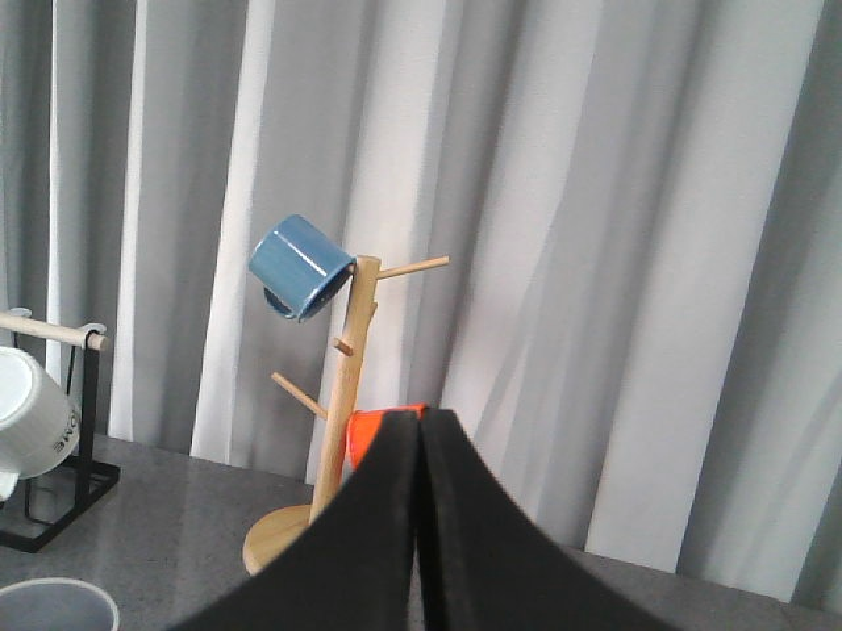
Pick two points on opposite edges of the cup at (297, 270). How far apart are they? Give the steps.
True span ≈ 7.6 cm
Endpoints: (261, 241), (330, 297)
Span in the image = sqrt((330 - 261)^2 + (297 - 241)^2) = 89 px
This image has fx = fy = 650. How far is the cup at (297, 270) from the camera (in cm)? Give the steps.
Depth = focal length * true span / span in the image = 650 * 7.6 / 89 = 55.5 cm
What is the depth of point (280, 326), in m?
0.73
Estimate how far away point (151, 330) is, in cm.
72.7
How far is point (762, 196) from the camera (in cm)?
57.9
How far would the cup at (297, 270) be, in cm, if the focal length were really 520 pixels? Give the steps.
Depth = focal length * true span / span in the image = 520 * 7.6 / 89 = 44.4 cm
